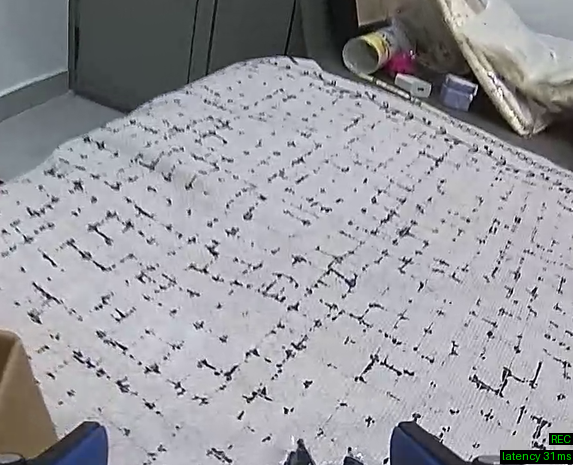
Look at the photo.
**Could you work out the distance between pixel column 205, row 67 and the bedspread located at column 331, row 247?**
1082 mm

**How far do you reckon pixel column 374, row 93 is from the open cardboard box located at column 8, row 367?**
555 mm

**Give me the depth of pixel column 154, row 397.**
279 mm

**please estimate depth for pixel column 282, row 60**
703 mm

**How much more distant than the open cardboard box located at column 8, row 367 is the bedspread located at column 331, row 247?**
226 mm

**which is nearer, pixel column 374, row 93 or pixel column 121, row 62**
pixel column 374, row 93

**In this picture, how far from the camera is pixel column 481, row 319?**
364 mm

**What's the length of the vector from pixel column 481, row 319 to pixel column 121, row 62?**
1374 mm

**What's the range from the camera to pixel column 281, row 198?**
445 mm

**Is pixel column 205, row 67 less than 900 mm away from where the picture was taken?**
no

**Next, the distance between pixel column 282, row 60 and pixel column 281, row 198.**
324 mm

